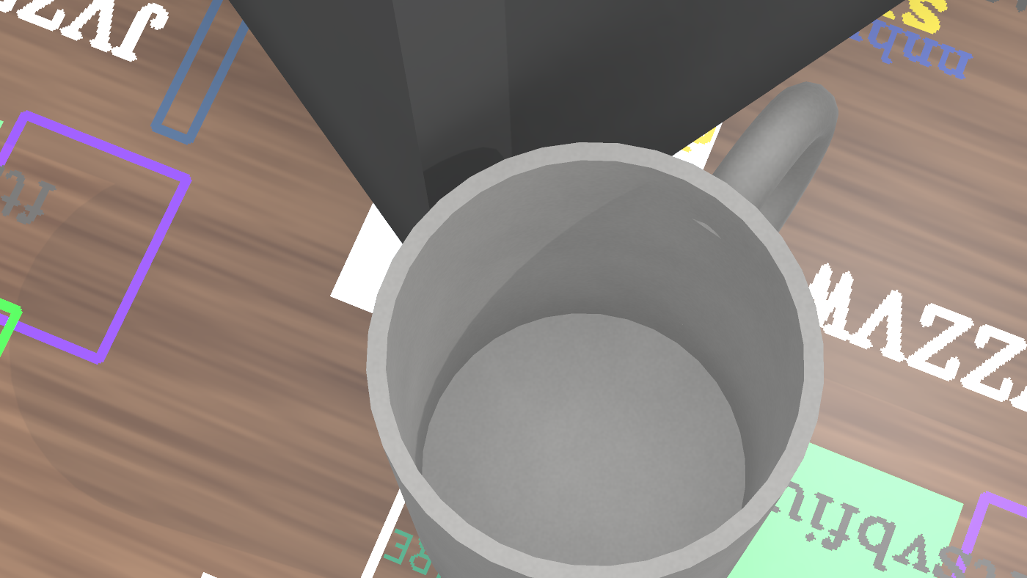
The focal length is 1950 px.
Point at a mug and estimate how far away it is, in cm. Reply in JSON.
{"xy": [604, 356], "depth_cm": 38.9}
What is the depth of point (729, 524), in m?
0.289
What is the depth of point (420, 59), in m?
0.277
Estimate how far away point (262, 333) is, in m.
0.396
